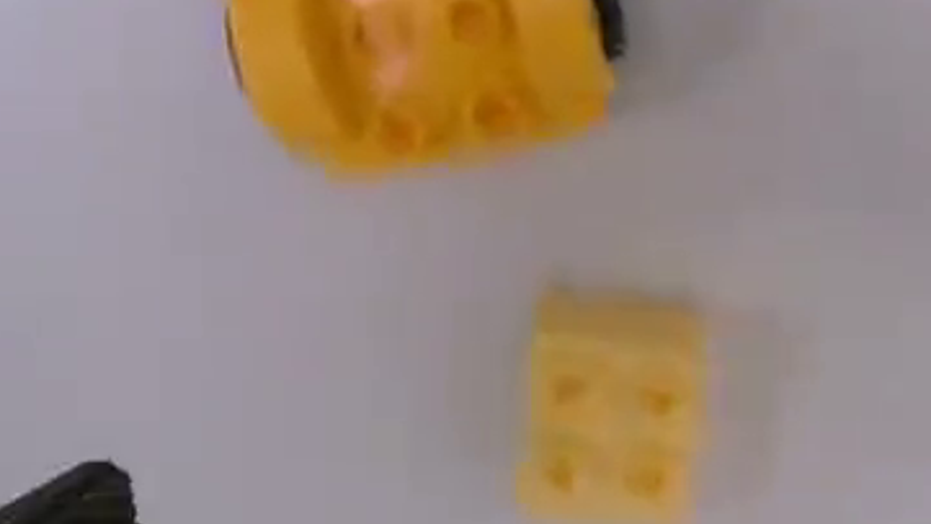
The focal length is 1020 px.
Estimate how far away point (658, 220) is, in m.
0.192
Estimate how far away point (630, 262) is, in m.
0.194
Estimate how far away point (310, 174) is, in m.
0.190
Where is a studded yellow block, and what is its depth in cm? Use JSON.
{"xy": [615, 411], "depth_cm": 18.3}
